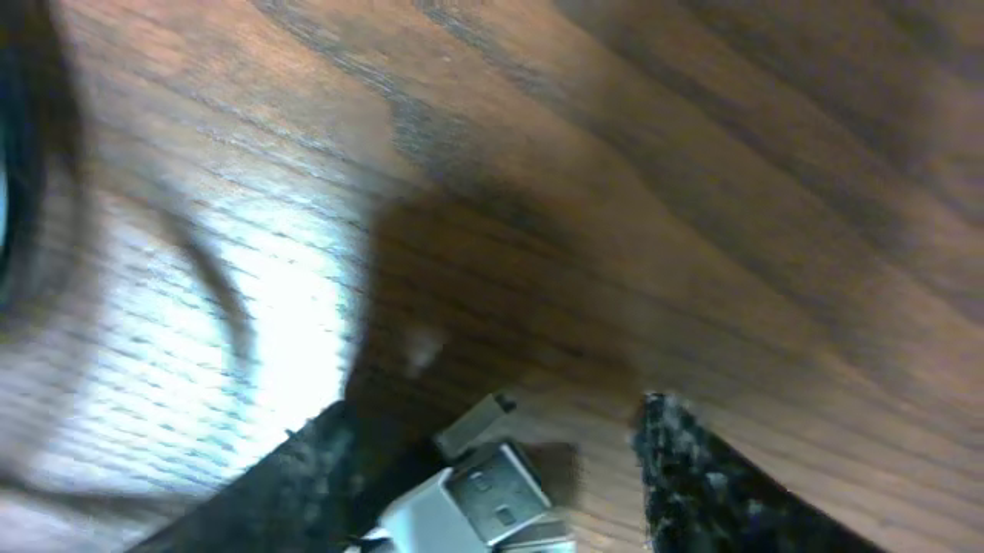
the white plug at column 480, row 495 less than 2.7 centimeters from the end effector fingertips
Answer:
yes
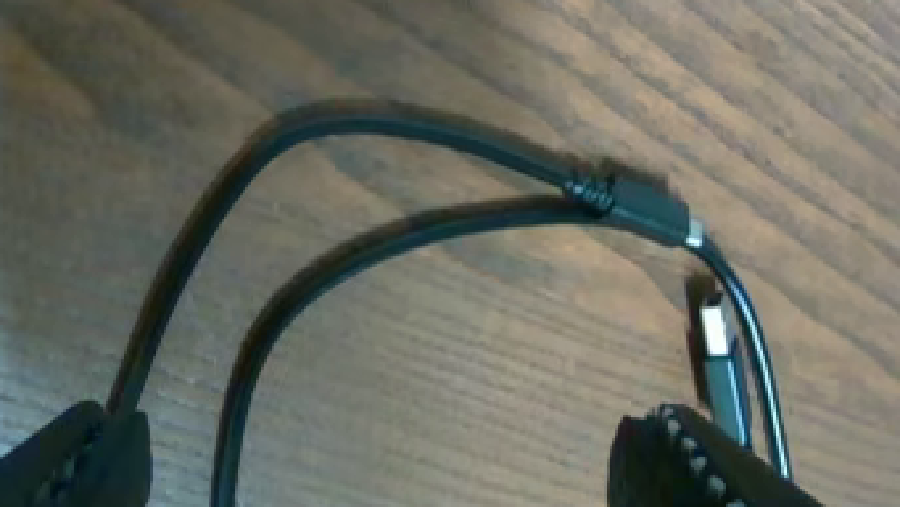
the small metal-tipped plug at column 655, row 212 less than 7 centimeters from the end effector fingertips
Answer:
no
